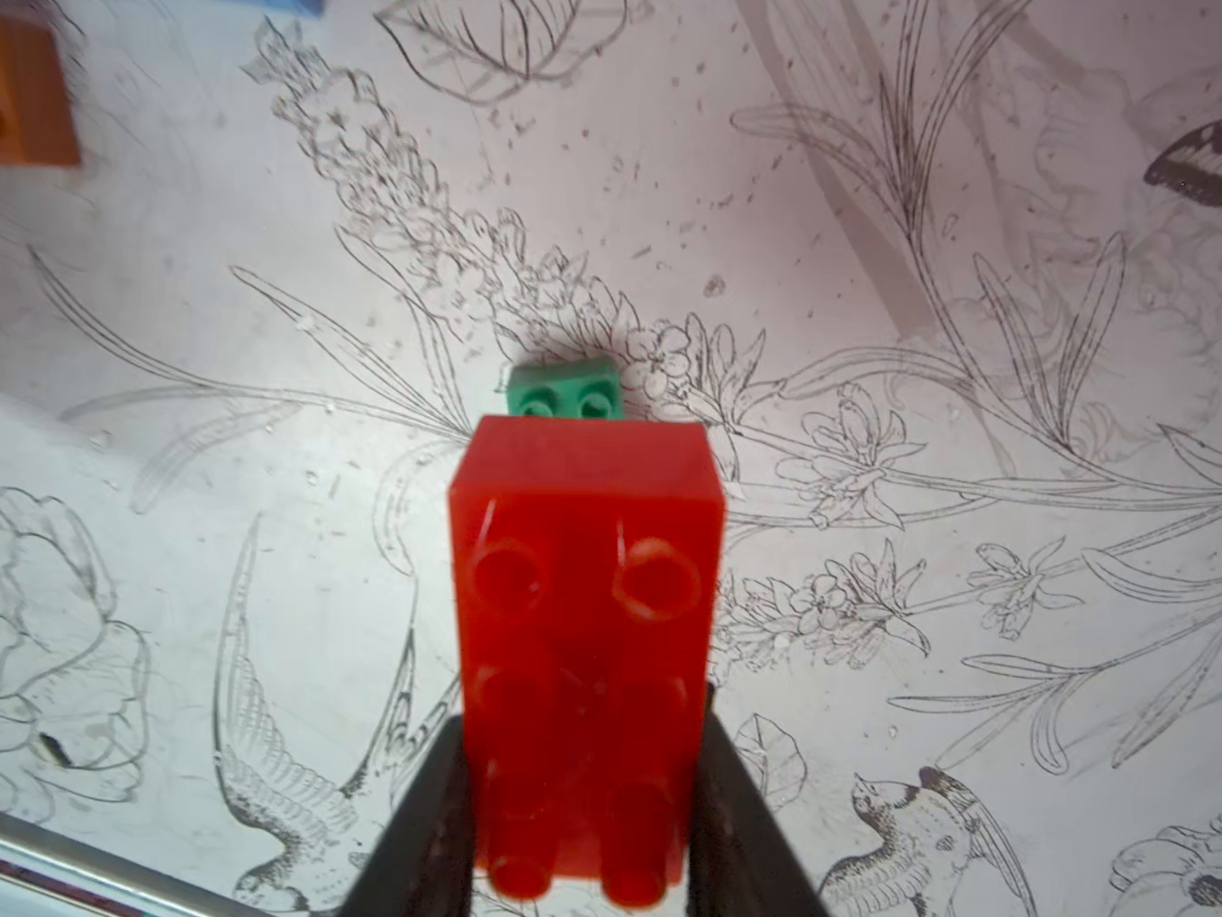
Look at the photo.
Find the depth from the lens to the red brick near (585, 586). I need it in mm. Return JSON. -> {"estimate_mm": 72}
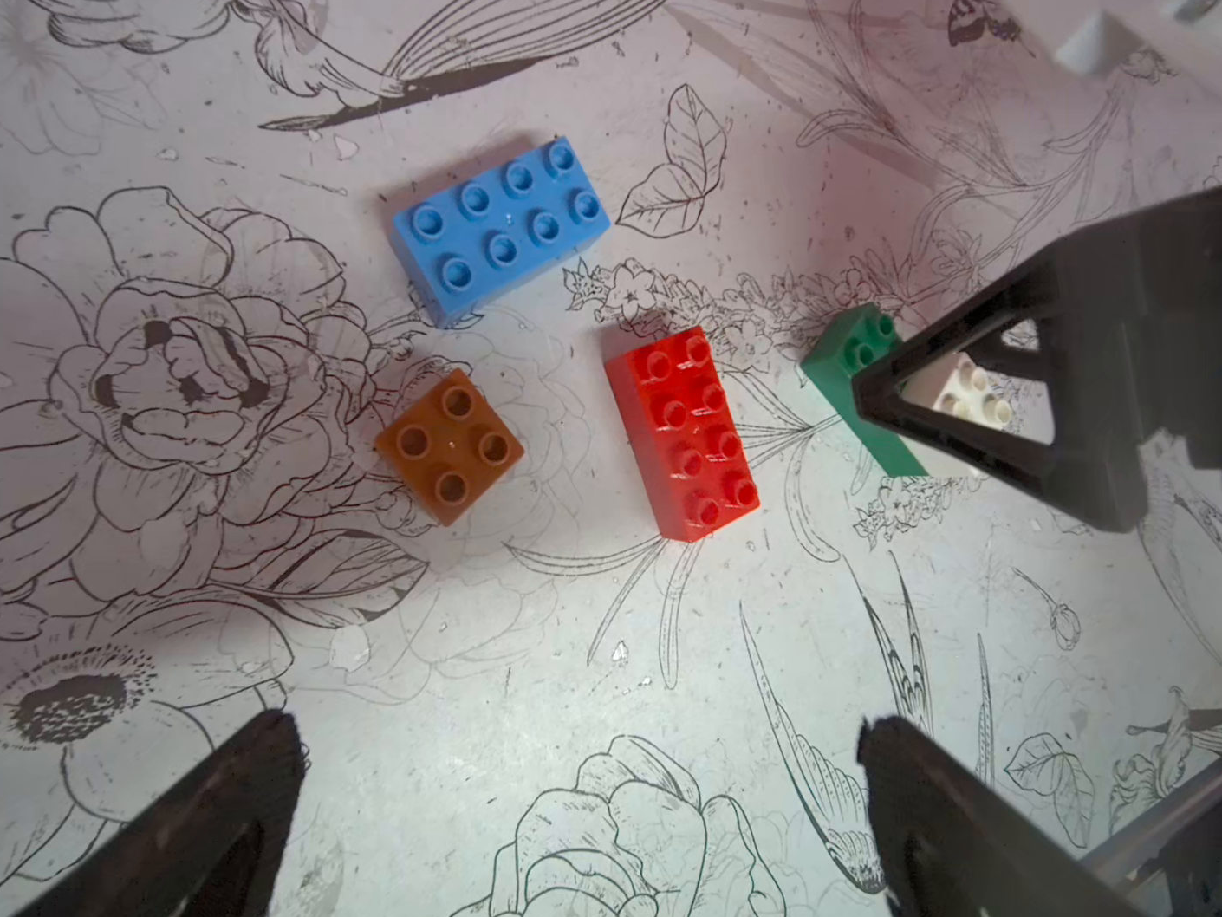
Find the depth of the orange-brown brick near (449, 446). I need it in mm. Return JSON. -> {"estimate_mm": 170}
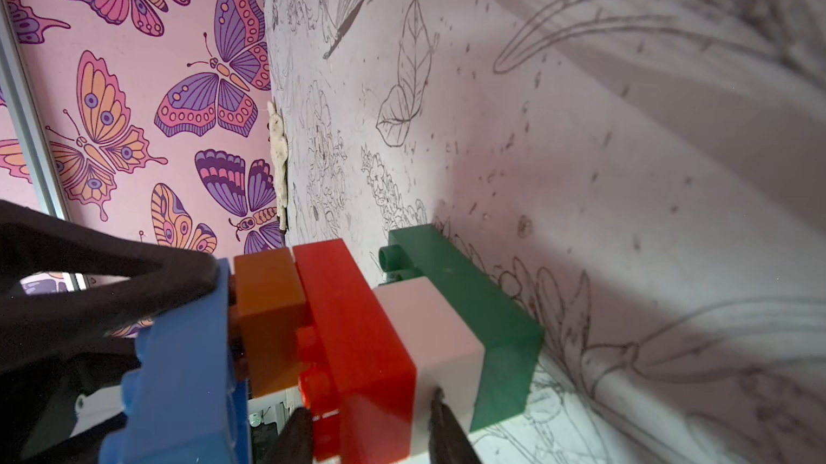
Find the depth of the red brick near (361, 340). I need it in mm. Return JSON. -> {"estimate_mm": 95}
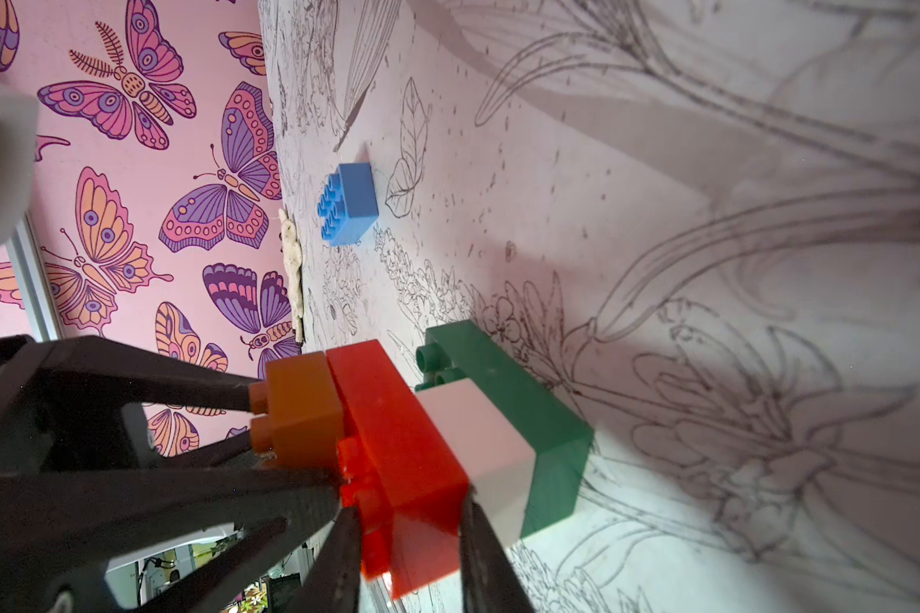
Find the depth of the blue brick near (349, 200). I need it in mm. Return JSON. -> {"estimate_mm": 230}
